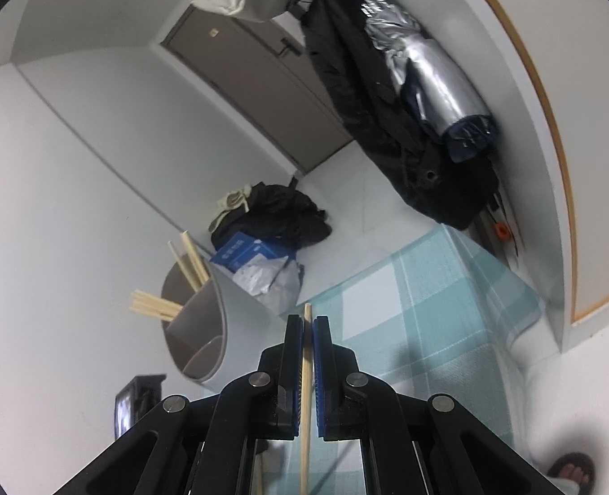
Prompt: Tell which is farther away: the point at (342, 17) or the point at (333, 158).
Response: the point at (333, 158)

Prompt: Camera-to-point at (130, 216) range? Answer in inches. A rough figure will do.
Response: 46 inches

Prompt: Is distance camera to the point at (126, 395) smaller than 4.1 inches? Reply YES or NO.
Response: NO

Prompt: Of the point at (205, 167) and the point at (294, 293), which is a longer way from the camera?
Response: the point at (205, 167)

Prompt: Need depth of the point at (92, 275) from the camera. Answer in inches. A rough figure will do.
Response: 36 inches

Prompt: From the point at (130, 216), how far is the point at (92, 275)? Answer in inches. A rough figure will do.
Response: 15 inches

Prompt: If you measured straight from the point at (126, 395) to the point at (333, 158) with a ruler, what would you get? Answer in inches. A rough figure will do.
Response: 94 inches

